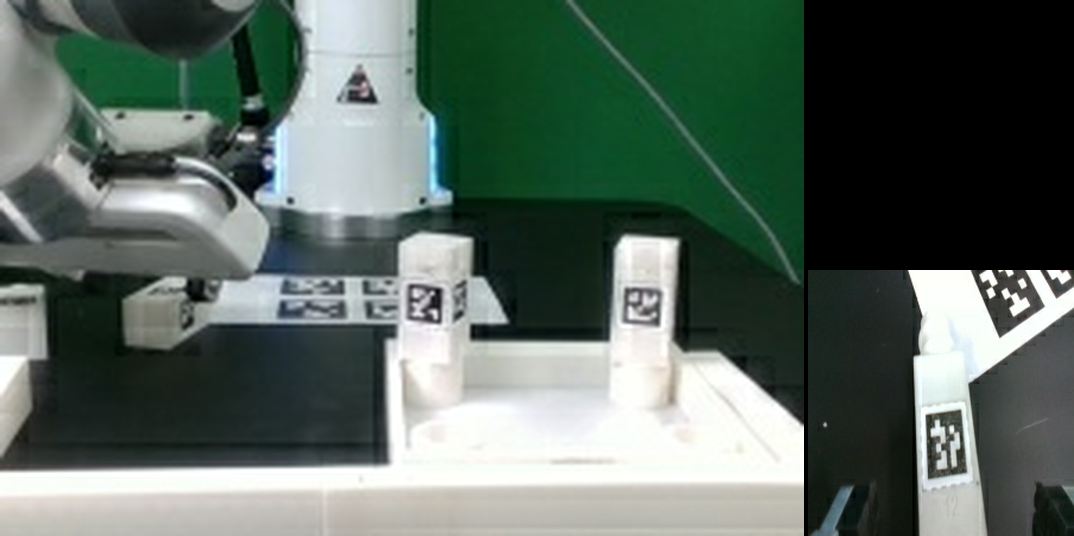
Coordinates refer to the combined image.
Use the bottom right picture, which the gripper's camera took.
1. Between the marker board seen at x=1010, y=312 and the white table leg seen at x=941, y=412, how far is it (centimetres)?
9.8 cm
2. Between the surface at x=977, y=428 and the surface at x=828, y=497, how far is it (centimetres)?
9.8 cm
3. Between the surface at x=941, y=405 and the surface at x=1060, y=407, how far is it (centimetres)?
9.5 cm
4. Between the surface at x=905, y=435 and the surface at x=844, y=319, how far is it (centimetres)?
7.9 cm
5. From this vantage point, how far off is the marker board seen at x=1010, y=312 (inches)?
6.4 in
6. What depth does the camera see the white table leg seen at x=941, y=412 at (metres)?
0.098 m
